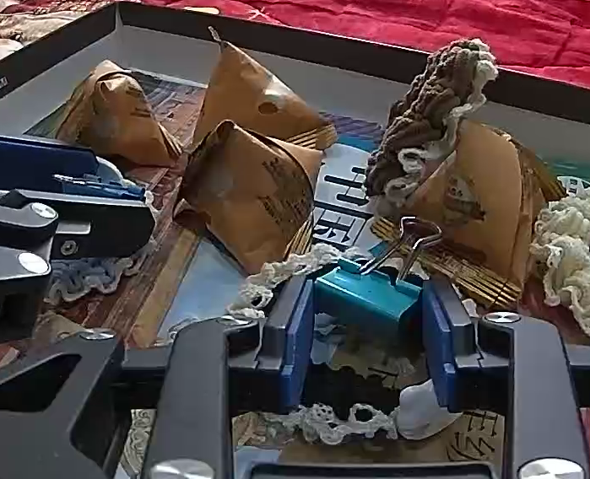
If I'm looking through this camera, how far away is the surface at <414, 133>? 7.3in.
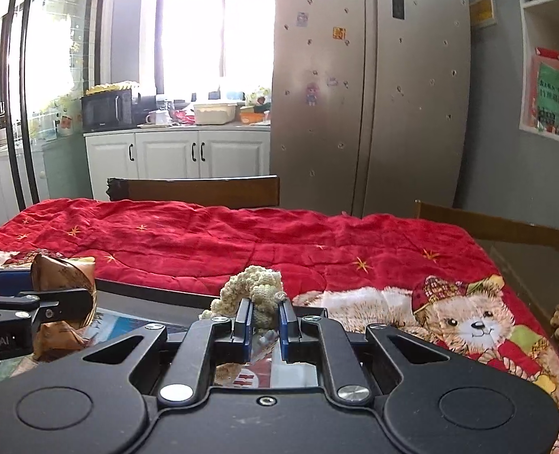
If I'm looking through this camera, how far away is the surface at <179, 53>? 76.3in.
